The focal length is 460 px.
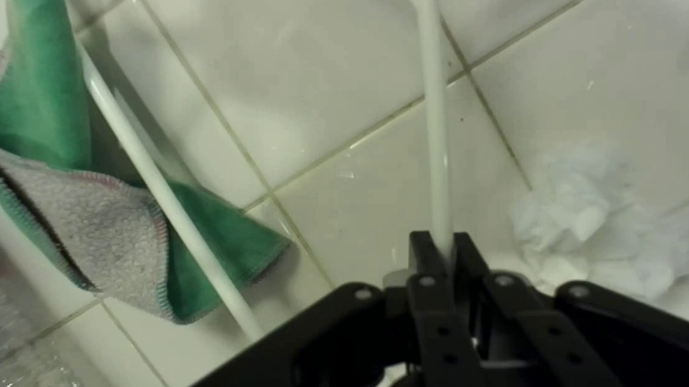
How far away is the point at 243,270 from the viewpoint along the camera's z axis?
8.49 inches

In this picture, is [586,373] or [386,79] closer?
[586,373]

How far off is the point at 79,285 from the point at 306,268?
0.343 ft

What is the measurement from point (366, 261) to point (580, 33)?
5.79 inches

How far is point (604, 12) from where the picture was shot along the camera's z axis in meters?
0.203

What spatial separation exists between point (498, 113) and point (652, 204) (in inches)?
3.50

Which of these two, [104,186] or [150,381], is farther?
[150,381]

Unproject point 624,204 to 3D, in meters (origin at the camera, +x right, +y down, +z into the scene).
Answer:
(0.135, 0.005, 0.215)

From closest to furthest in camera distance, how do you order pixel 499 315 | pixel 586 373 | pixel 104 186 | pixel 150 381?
pixel 586 373, pixel 499 315, pixel 104 186, pixel 150 381

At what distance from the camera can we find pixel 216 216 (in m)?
0.217

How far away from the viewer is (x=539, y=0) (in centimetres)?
20.4

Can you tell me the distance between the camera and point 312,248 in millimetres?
233

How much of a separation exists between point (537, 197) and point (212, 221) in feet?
0.502

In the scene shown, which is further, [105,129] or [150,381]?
[150,381]

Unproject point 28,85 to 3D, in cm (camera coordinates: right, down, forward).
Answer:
(-13.1, -4.5, 19.5)

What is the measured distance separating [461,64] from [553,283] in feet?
0.365

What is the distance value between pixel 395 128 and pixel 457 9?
0.197ft

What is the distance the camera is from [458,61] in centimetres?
21.1

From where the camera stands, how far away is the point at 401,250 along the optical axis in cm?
23.1

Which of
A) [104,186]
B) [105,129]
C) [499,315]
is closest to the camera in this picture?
[499,315]

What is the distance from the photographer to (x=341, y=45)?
0.213 m

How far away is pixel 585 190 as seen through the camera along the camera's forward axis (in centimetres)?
19.5

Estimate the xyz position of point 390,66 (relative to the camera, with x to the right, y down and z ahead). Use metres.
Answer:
(0.022, -0.059, 0.214)
